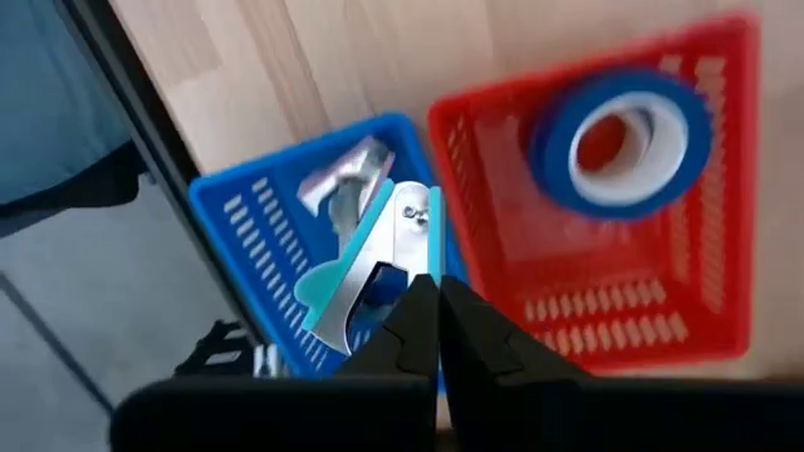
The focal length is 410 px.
1. Measure how far the blue tape roll at (x=623, y=138) and the teal stapler remover at (x=376, y=251) are from each other.
roughly 147 mm
2. Is the red basket's width under 90 mm? Reply YES or NO.
NO
3. Which is further off, the teal stapler remover at (x=376, y=251) or the red basket?
The red basket, it's more distant.
4. What's the straight distance from the silvery remover at (x=339, y=182) over to the red basket at (x=704, y=301)?
199 mm
